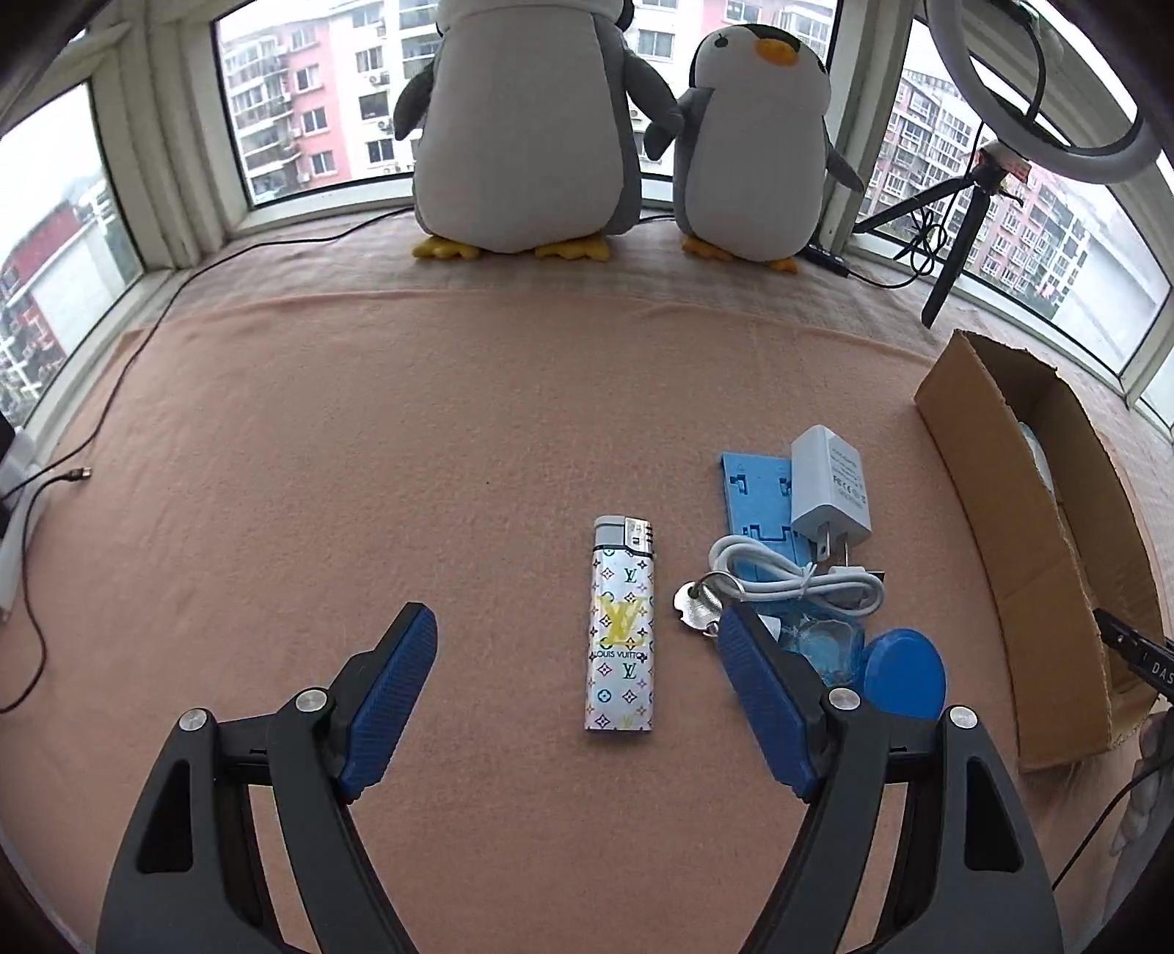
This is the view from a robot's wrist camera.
Query: How wide does the white lighter @ (x=621, y=561) measure?
Result: Maybe 21 mm.
Query: How far off is the white lighter @ (x=621, y=561) from whoever took this picture?
Result: 159 mm, roughly.
